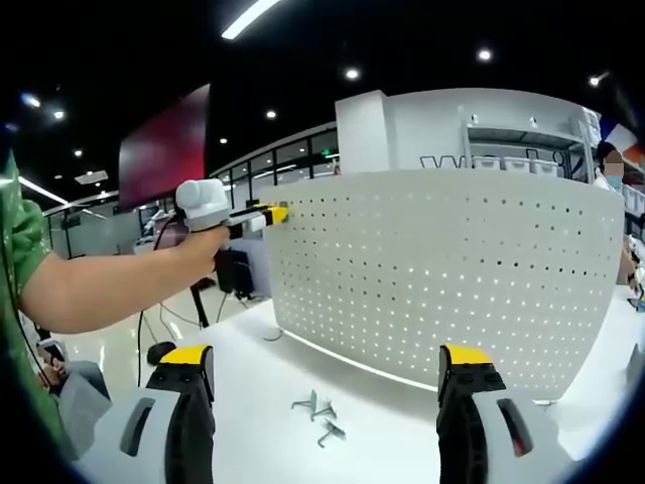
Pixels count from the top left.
Please report the distance between the lens and the pegboard near 443,282.
The estimated depth of the pegboard near 443,282 from the camera is 26.1 cm.
How far does pixel 371,339 lie from the point of view of this shot?
Pixel 371,339 appears at a camera distance of 36.0 cm.
how far away is the pegboard near 443,282 from pixel 145,238
The segment joining pixel 145,238 and the pegboard near 443,282 has a length of 471.0 cm.
Where along the depth axis is pixel 287,295, counting from the camera?
The depth of pixel 287,295 is 48.6 cm.
